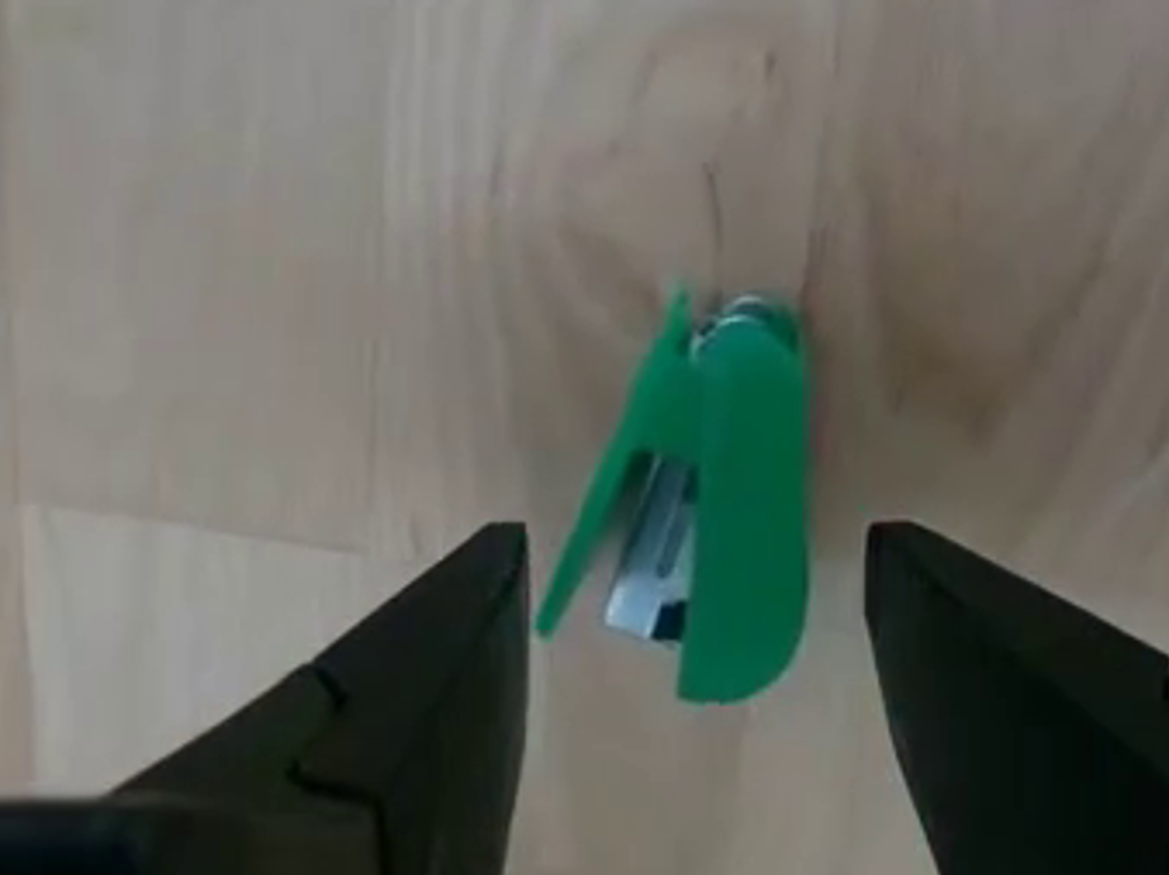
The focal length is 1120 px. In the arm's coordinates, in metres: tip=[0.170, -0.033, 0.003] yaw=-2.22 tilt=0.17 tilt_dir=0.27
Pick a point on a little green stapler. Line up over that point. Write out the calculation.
Little green stapler: at (710, 499)
Spot straight below the gripper: (694, 560)
Error right in the picture ≈ 0.002 m
Error up in the picture ≈ 0.006 m
Picture right, in the arm's axes = (cos(yaw), sin(yaw)) = (cos(-2.22), sin(-2.22)) = (-0.605, -0.797)
Picture up, in the arm's axes = (-sin(yaw), cos(yaw)) = (0.797, -0.605)
Move = error right × picture right + error up × picture up = 0.002 × (-0.605, -0.797) + 0.006 × (0.797, -0.605) = (0.004, -0.005) m
Target = tip + move = (0.170, -0.033) + (0.004, -0.005) = (0.174, -0.038) m
Distance to move = √(0.004² + (-0.005)²) = 0.006 m
Already lined up (within 0.02 m)? 0.006 < 0.02, so yes
